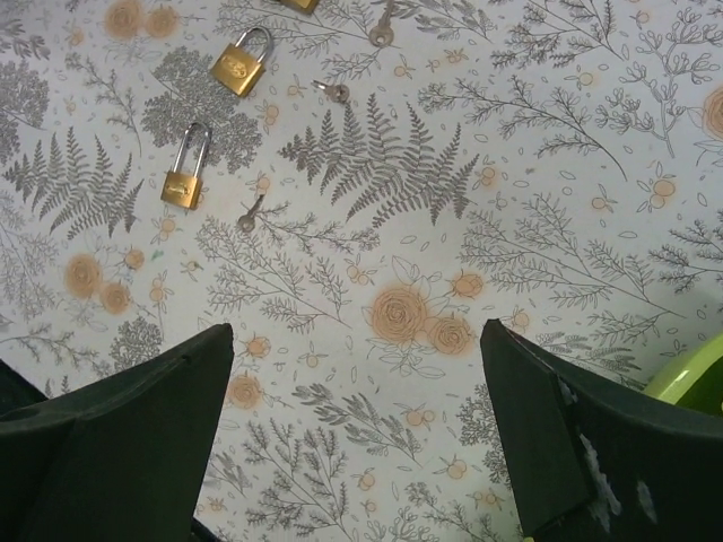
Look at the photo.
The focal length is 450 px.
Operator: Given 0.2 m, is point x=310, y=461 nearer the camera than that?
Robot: No.
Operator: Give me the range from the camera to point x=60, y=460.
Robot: Approx. 0.065 m.
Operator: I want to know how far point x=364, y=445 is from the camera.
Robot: Approx. 0.337 m.
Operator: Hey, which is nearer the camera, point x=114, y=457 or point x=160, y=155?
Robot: Point x=114, y=457.
